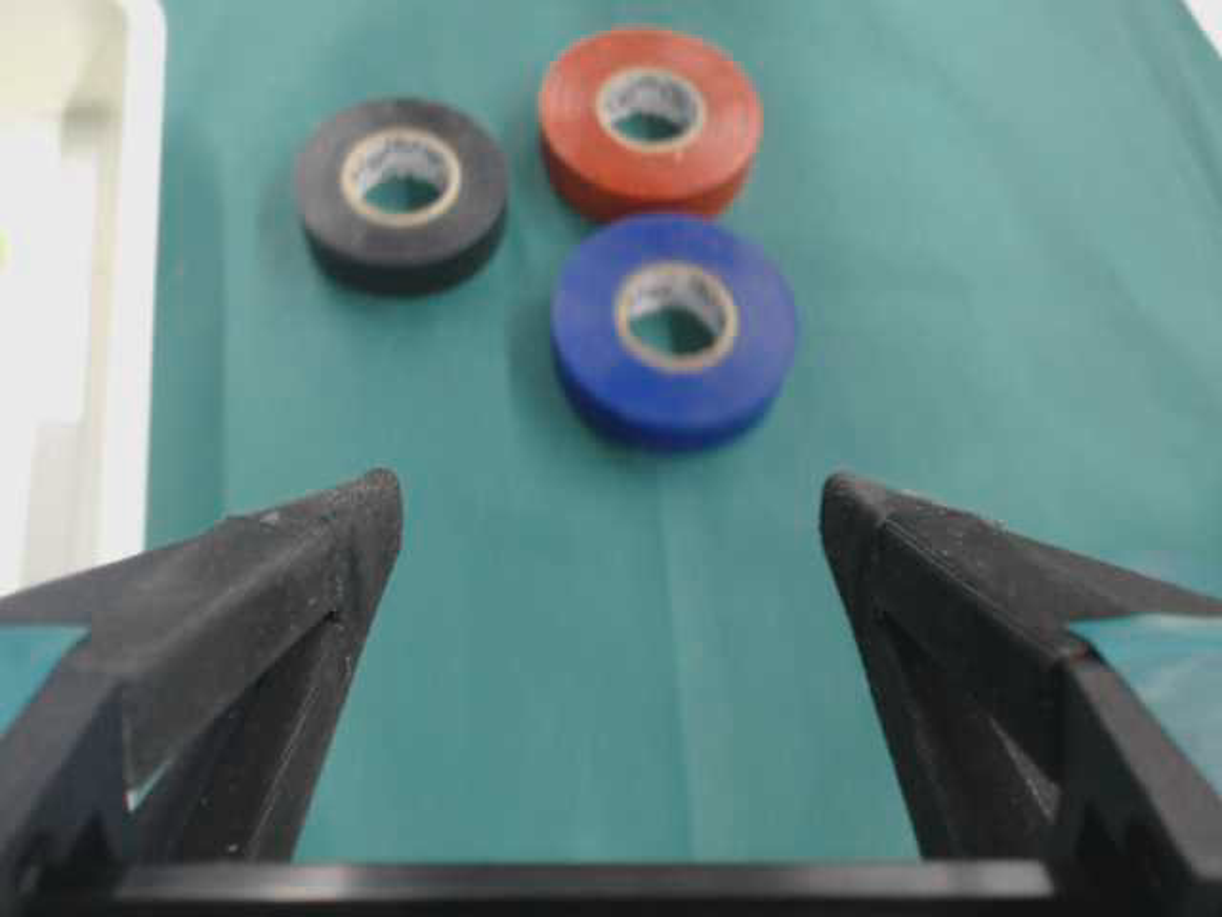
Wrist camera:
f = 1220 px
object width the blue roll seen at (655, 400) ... 7.3 centimetres
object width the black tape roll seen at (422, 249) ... 6.5 centimetres
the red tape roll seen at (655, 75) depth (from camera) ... 41.3 centimetres
